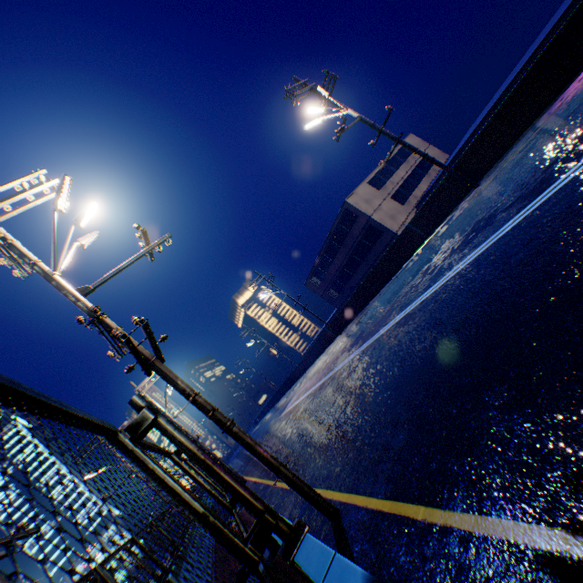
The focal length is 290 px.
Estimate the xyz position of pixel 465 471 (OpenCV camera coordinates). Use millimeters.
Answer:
(1700, 1762, 2855)

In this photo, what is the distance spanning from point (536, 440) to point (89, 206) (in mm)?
8505

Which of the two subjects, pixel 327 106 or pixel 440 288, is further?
pixel 327 106

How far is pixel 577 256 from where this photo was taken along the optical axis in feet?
11.3

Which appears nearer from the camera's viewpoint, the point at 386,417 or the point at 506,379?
the point at 506,379

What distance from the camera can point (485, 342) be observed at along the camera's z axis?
404 cm

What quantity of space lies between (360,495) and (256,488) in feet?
35.1

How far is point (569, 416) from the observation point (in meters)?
2.27

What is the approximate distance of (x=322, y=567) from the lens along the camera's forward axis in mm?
1250

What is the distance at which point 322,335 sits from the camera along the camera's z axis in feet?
94.0

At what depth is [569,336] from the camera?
2777 mm

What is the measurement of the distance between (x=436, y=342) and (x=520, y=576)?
13.1 feet

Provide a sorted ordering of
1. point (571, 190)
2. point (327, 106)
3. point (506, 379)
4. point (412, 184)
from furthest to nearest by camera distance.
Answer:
point (412, 184), point (327, 106), point (571, 190), point (506, 379)

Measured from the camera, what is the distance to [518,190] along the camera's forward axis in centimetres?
706

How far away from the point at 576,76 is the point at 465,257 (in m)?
7.61

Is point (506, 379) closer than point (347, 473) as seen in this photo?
Yes

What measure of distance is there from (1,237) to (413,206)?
32.8 m

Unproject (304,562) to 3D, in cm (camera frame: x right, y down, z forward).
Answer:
(6, 132, 142)

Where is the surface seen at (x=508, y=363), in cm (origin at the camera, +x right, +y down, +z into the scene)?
(246, 82, 330)

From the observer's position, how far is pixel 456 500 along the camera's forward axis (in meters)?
2.71

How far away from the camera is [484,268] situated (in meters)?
5.83

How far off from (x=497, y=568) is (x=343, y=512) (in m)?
2.94

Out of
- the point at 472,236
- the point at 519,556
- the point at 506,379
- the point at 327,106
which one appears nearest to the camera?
the point at 519,556
